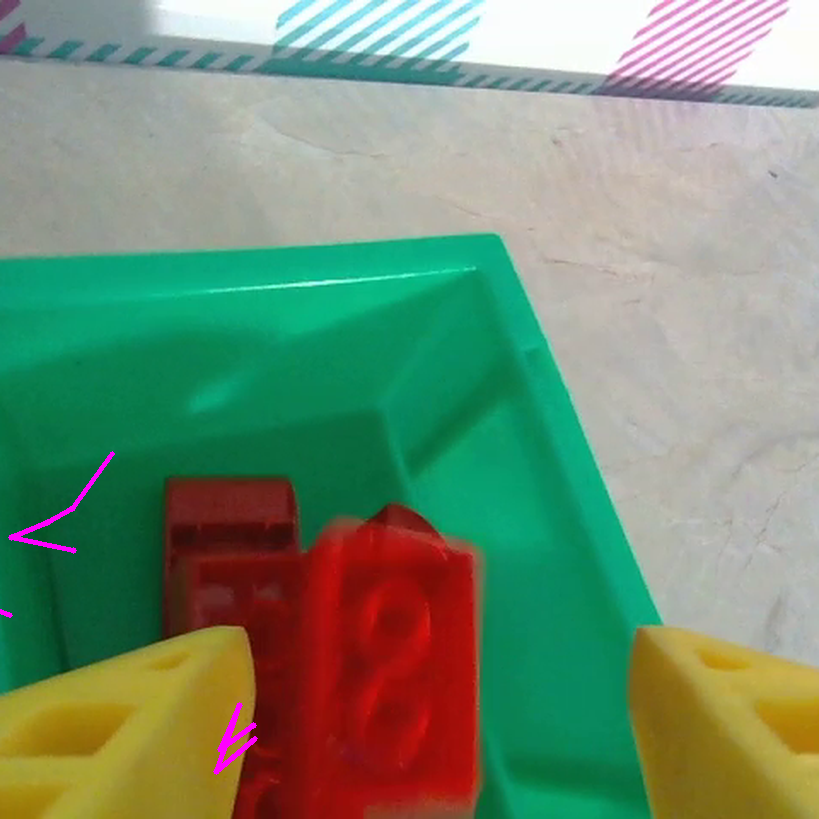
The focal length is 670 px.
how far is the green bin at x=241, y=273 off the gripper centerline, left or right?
Left by 39mm.
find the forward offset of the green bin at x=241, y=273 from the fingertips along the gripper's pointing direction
About 62mm.
